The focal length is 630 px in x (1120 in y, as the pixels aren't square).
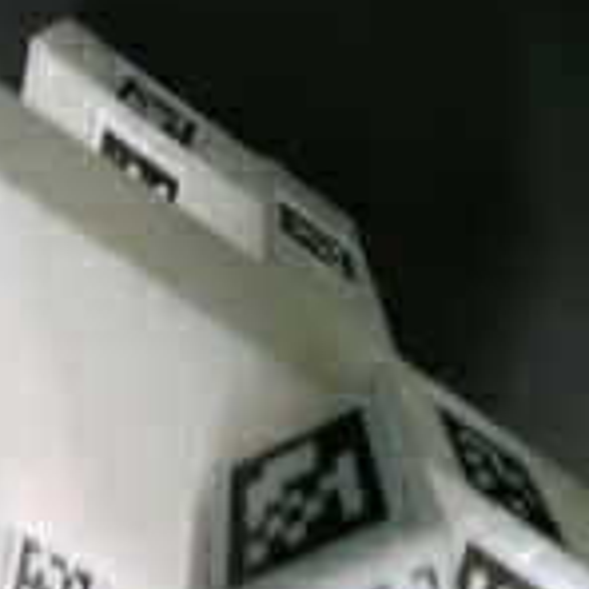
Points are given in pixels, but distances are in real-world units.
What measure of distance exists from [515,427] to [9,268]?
0.552 ft

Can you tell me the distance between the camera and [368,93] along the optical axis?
193mm

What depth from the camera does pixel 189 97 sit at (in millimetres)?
191

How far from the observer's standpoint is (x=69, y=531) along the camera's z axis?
0.345 ft

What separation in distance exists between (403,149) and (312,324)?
88mm

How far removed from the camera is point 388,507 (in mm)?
79

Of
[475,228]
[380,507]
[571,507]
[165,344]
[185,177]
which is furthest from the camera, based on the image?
[475,228]

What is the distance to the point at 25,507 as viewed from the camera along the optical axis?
0.104 meters

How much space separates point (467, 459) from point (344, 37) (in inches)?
3.66

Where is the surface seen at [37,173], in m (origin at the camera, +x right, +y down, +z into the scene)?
(-0.042, -0.011, 0.104)

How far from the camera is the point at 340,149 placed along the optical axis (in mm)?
195

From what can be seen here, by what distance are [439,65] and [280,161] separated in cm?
5.1

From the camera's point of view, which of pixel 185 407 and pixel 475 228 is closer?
pixel 185 407

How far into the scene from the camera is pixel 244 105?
0.192 m

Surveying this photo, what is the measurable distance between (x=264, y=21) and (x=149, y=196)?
0.259 feet

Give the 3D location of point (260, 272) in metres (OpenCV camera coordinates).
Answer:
(-0.007, -0.002, 0.124)

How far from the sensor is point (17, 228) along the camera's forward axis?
0.097 meters

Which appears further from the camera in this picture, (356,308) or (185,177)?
(185,177)

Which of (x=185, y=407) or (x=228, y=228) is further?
(x=228, y=228)

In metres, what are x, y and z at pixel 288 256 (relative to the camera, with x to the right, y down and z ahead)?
(-0.001, -0.005, 0.138)

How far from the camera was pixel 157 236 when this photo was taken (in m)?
0.110

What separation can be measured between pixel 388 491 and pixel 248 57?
0.405 ft

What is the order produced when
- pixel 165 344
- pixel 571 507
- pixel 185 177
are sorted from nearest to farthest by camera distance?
pixel 165 344, pixel 571 507, pixel 185 177
